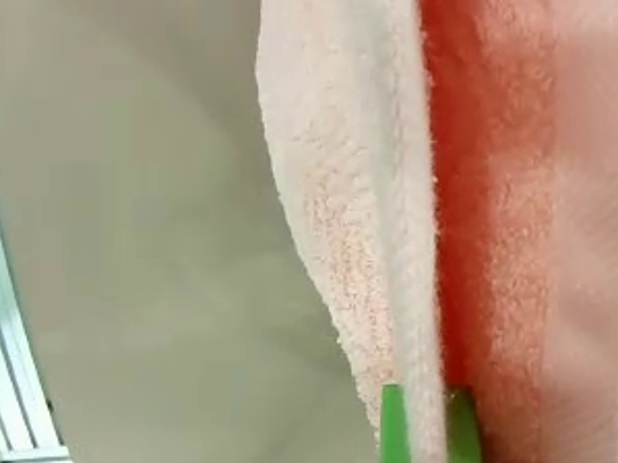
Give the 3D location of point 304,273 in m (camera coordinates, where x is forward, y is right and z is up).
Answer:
(0.528, -0.003, -0.030)

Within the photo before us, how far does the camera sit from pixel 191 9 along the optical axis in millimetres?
469

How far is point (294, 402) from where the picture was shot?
0.562 m

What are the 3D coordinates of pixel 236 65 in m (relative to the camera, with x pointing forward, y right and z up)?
(0.481, -0.049, 0.109)

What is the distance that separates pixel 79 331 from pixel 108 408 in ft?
0.219

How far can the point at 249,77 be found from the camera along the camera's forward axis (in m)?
0.484

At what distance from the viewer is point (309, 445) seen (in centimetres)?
57.5

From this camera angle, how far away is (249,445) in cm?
57.2

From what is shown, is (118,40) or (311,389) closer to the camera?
(118,40)

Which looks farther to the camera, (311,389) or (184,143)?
(311,389)

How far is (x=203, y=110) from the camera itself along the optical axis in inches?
19.29

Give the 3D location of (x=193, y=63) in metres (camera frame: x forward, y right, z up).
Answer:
(0.480, -0.077, 0.110)

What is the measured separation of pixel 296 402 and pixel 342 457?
65 mm

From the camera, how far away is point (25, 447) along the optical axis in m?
0.718

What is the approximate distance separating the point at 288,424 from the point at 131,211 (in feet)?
0.667

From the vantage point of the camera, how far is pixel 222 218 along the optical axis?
0.514 metres

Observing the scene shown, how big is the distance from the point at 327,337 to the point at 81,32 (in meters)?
0.277

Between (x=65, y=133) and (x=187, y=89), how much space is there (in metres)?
0.089

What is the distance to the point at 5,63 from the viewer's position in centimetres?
47.2

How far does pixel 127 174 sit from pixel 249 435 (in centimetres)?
22.2
